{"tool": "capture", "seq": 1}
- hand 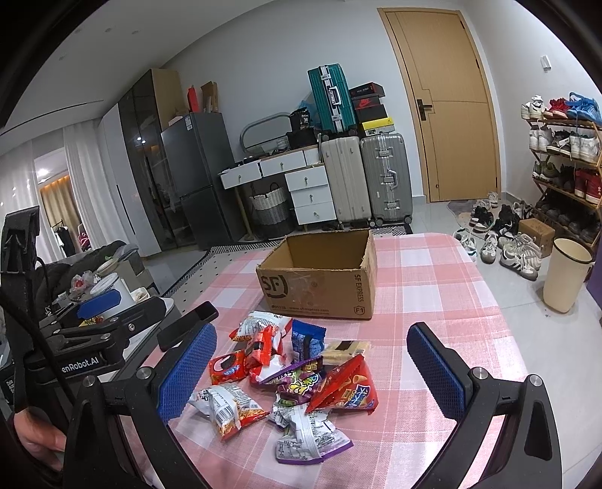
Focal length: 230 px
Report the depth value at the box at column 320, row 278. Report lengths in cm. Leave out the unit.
37
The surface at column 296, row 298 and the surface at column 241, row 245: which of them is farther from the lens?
surface at column 241, row 245
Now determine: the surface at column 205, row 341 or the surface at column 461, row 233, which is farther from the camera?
surface at column 461, row 233
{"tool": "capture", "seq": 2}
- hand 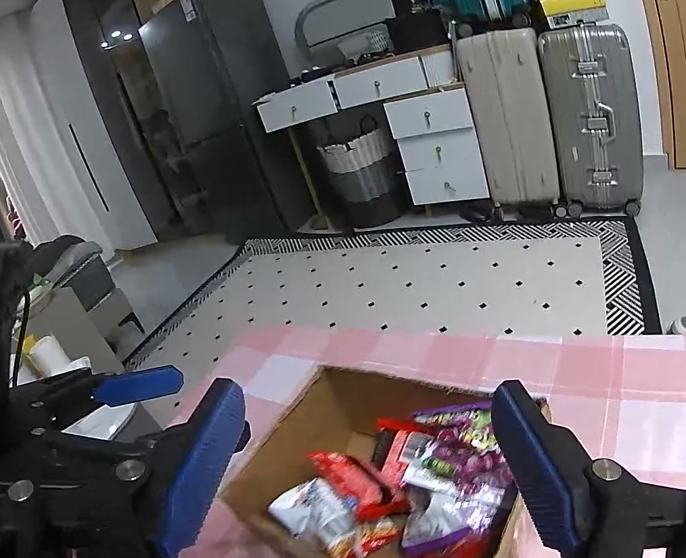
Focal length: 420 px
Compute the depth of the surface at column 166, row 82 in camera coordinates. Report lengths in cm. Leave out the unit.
199
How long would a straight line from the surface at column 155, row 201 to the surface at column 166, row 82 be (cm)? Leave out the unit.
104
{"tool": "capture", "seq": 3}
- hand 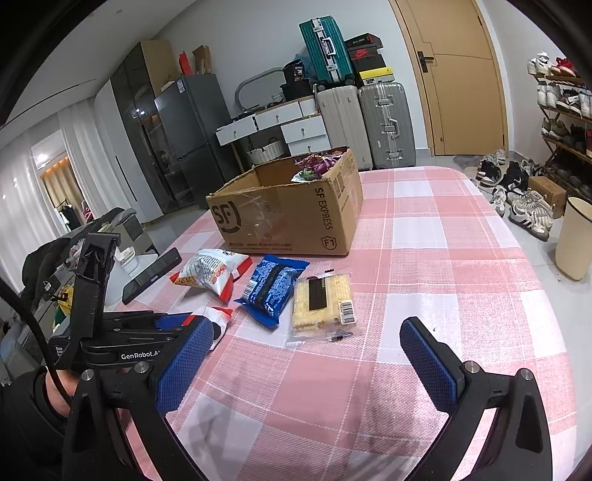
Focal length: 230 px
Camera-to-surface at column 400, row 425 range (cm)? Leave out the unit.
12
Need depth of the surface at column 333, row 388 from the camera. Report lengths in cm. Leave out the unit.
16
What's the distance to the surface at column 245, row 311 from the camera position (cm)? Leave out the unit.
26
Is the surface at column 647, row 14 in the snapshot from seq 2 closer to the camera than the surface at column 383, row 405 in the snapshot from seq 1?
no
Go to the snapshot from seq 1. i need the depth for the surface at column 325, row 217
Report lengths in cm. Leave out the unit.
198
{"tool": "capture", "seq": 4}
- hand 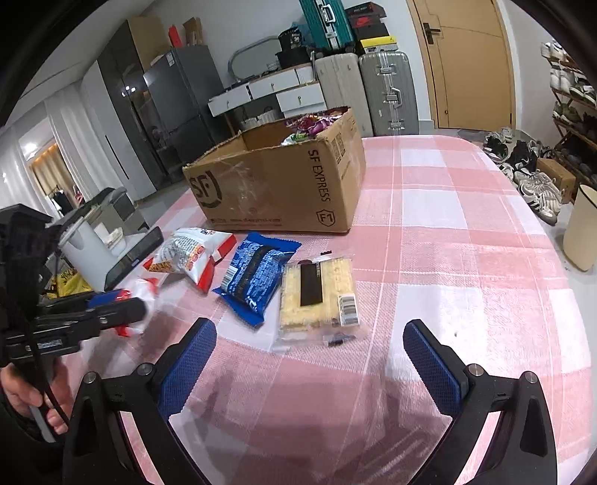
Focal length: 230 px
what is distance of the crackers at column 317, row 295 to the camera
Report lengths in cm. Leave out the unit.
17
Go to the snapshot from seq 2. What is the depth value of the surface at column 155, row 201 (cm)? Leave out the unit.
280
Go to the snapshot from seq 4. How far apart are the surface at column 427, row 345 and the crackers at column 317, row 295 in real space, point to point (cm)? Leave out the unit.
10
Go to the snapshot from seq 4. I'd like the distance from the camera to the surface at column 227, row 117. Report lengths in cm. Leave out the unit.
167
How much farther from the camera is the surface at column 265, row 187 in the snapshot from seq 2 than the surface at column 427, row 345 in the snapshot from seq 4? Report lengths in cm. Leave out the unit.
203
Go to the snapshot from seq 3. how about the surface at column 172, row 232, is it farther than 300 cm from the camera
no
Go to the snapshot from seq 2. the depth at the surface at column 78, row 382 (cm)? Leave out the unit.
20
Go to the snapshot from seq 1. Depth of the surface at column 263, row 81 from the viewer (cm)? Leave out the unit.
183
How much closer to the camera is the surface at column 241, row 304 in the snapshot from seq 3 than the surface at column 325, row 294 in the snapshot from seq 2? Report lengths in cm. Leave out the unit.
133
